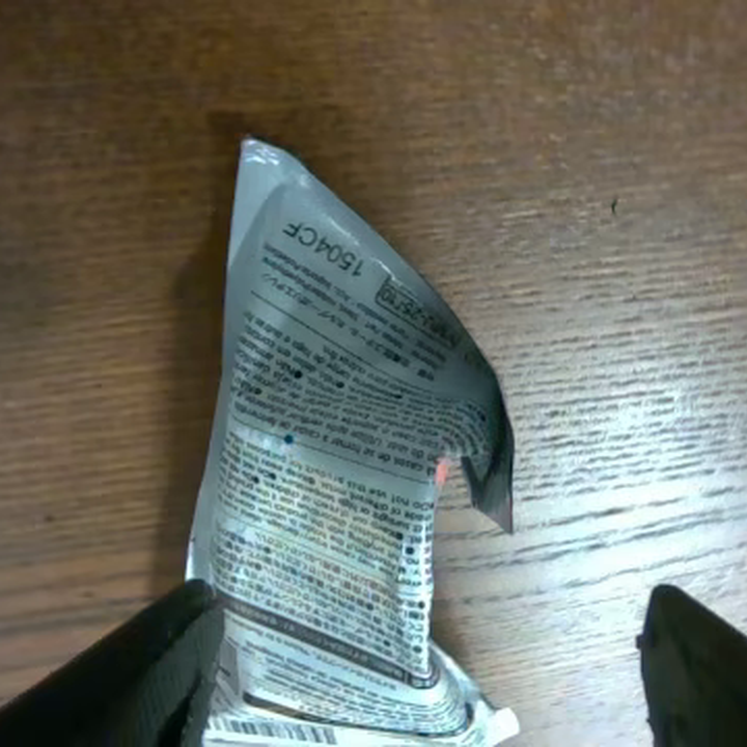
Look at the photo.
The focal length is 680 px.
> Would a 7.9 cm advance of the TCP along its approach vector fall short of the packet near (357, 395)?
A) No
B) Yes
A
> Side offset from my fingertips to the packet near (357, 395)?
0.012 m to the left
